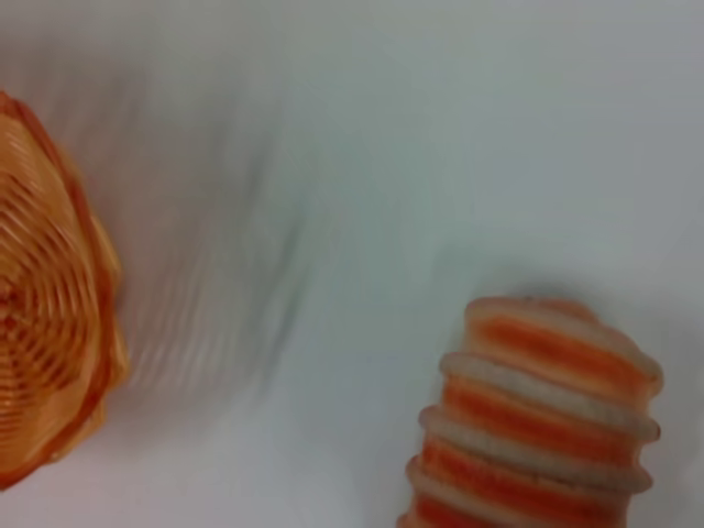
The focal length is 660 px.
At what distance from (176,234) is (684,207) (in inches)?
6.52

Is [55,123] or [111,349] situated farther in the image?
[55,123]

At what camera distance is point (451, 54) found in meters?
0.223

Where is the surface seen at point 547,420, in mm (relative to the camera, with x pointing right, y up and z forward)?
(47, -39, 167)

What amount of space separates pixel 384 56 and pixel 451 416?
0.123 m

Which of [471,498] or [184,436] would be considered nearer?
[471,498]

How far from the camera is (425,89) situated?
223 mm

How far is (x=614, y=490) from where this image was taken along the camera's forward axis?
6.49 inches

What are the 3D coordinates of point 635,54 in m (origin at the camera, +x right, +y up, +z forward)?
(0.087, 0.067, 0.212)

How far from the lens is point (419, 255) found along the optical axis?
21.8 centimetres

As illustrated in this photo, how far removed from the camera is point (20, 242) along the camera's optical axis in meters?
0.233

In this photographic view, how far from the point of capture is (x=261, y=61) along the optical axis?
0.773 ft

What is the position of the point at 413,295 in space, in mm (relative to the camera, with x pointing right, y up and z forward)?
(17, -10, 217)

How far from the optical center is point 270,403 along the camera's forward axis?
222 millimetres

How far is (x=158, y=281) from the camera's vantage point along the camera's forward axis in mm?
233

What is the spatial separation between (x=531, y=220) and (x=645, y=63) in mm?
60

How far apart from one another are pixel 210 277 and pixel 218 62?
0.253 ft

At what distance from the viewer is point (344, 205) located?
0.736 feet

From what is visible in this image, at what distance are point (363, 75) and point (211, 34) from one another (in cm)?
5.8

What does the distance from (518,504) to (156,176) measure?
161 mm
